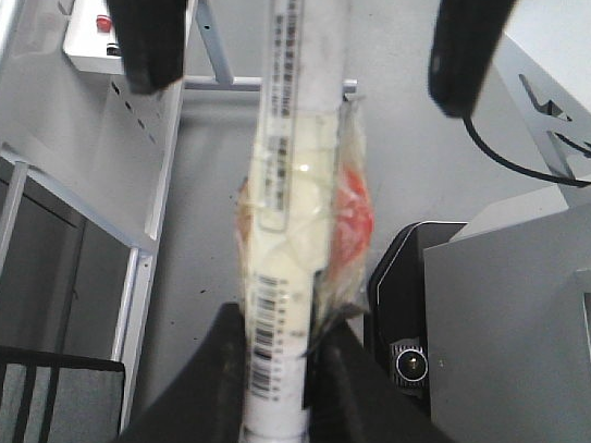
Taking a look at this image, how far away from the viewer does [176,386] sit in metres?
0.081

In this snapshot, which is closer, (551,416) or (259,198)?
(259,198)

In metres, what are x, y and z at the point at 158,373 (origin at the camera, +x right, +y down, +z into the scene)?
(-0.257, 0.285, 1.021)

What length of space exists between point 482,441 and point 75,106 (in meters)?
0.595

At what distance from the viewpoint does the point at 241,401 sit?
8.8 cm

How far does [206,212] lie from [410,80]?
0.549 m

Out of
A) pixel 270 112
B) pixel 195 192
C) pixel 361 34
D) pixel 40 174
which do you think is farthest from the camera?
pixel 361 34

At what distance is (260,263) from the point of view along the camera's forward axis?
98 mm

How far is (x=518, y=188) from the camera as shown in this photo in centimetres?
112.2

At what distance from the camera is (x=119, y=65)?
462 millimetres

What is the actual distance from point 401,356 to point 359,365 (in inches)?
30.95

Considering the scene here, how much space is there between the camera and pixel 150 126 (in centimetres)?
66.7

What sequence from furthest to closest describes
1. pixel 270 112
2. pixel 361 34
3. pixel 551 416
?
pixel 361 34 → pixel 551 416 → pixel 270 112

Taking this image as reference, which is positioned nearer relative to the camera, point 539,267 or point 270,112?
point 270,112

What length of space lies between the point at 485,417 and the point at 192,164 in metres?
0.757

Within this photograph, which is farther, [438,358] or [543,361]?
[438,358]

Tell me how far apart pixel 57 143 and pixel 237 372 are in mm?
415

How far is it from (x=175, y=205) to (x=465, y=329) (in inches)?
25.53

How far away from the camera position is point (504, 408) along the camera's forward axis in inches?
24.70

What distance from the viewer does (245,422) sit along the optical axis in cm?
10.4

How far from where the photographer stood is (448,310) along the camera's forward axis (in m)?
0.787

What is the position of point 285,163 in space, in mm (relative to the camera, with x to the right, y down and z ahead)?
(-2, -10, 92)

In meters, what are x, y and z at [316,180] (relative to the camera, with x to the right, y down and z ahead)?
(0.004, -0.007, 0.093)
